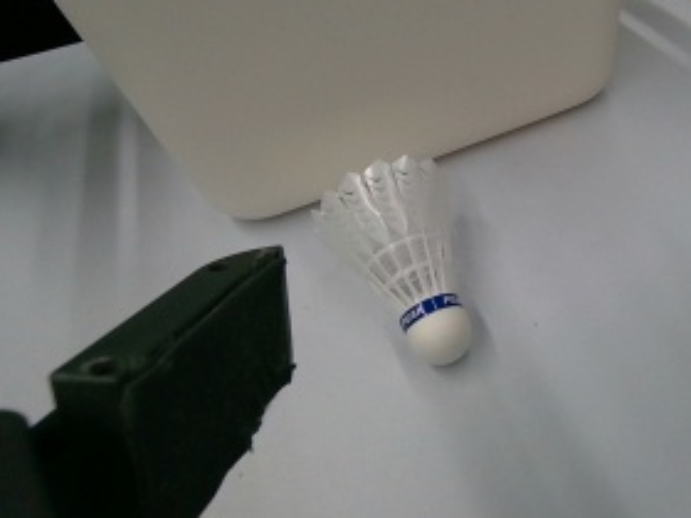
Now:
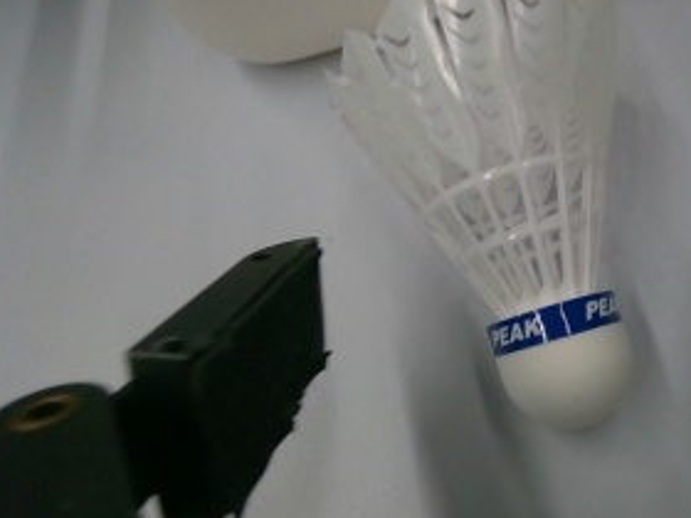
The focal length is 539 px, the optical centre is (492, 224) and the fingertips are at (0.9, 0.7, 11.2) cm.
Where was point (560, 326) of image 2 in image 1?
[432, 306]
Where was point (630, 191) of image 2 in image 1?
[470, 259]
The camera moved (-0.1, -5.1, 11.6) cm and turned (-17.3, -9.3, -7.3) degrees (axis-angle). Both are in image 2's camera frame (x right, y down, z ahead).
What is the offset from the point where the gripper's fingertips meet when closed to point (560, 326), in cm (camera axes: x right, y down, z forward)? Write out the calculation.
Match in image 1: (432, 306)
Lens distortion: small
Corrected for the turn = (432, 306) rotated by (17.3, 9.3, 7.3) degrees = (521, 139)
Shift in y = 139 - 326 = -187 px
Pixels from centre = 139 - 224 = -85 px
Depth = (focal length × move down - pixels from centre × move ahead) / shift = (539 × (-5.1) - (-85) × 11.6) / (-187) = (-2748.9 - (-986)) / (-187) = -1762.9 / (-187) = 9.4 cm
Right of the camera = (x - centre x) × depth / focal length = (560 - 492) × 9.4 / 539 = 1.2 cm
Down from the camera = (y - centre y) × depth / focal length = (326 - 224) × 9.4 / 539 = 1.8 cm
From the fingertips = (right, down, depth) - fingertips = (1.2, 1.8, 9.4) - (0.9, 0.7, 11.2) = (0.3, 1.1, -1.8) cm
Between the fingers? yes
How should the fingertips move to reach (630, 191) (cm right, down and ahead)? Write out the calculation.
Match in image 1: (470, 259)
Lens distortion: small
Corrected for the turn = (470, 259) rotated by (17.3, 9.3, 7.3) degrees = (565, 96)
Shift in y = 96 - 191 = -95 px
Pixels from centre = 96 - 224 = -128 px
Depth = (focal length × move down - pixels from centre × move ahead) / shift = (539 × (-5.1) - (-128) × 11.6) / (-95) = (-2748.9 - (-1484.8)) / (-95) = -1264.1 / (-95) = 13.3 cm
Right of the camera = (x - centre x) × depth / focal length = (630 - 492) × 13.3 / 539 = 3.4 cm
Down from the camera = (y - centre y) × depth / focal length = (191 - 224) × 13.3 / 539 = -0.8 cm
From the fingertips = (right, down, depth) - fingertips = (3.4, -0.8, 13.3) - (0.9, 0.7, 11.2) = (2.5, -1.5, 2.1) cm
Between the fingers? no
